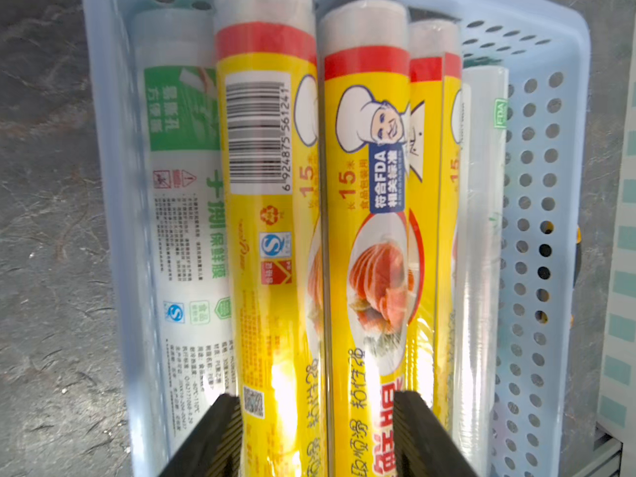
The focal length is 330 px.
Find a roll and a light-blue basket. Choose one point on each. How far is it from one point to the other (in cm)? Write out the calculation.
Roll: pixel (266, 54), depth ≈ 11.9 cm
Light-blue basket: pixel (523, 33), depth ≈ 18.3 cm
Difference across the image ≈ 14.0 cm
Depth difference = 18.3 - 11.9 = 6.4 cm
Distance = sqrt(difference across the image^2 + depth difference^2) = sqrt(14.0^2 + 6.4^2) = 15.4 cm
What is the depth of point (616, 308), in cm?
47.7
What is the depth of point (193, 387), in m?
0.147
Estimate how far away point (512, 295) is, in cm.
25.6
